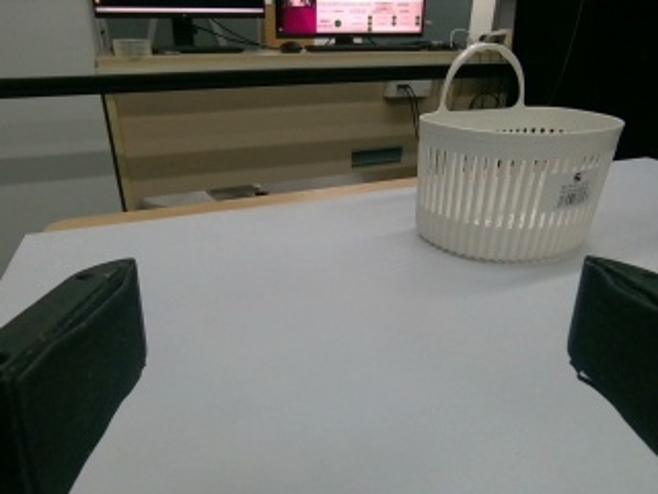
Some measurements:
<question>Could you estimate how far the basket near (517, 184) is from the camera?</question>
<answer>32 cm</answer>
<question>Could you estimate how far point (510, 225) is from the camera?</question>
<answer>34 cm</answer>
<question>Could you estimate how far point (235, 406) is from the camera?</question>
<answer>21 cm</answer>
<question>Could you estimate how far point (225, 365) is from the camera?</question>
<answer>24 cm</answer>
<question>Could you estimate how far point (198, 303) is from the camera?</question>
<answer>30 cm</answer>
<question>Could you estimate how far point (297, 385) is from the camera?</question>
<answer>23 cm</answer>
